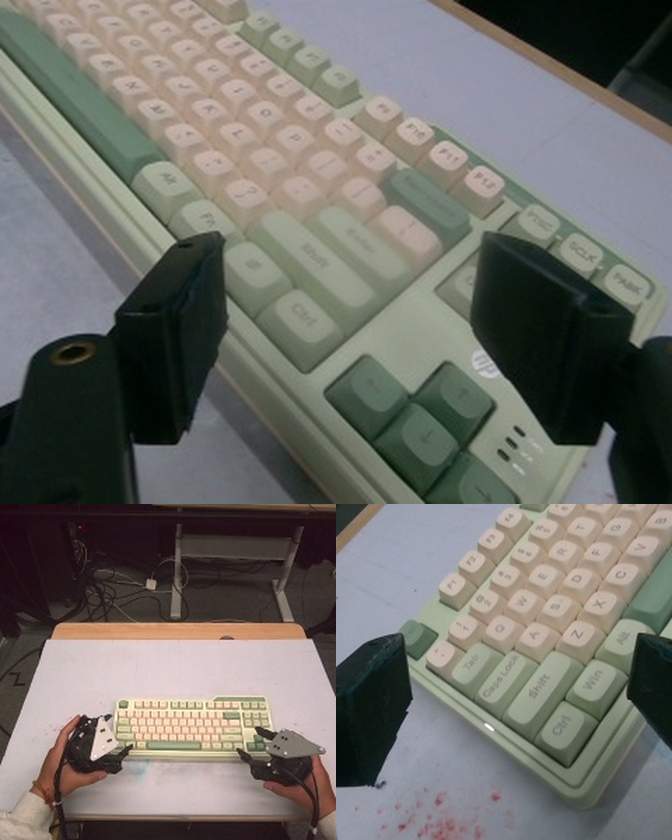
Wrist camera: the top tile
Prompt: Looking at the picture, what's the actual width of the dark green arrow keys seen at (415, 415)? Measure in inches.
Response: 0.6

